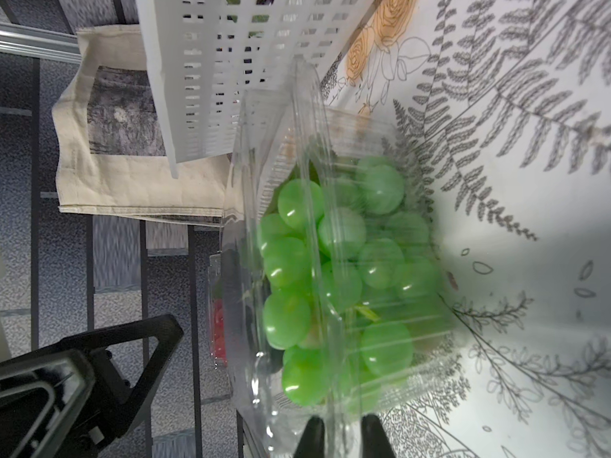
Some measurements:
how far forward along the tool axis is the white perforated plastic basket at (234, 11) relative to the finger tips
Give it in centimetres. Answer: Roughly 11.4 cm.
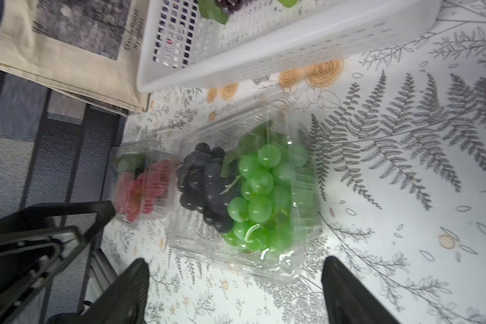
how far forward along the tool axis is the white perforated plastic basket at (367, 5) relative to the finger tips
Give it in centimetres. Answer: Roughly 6.8 cm.
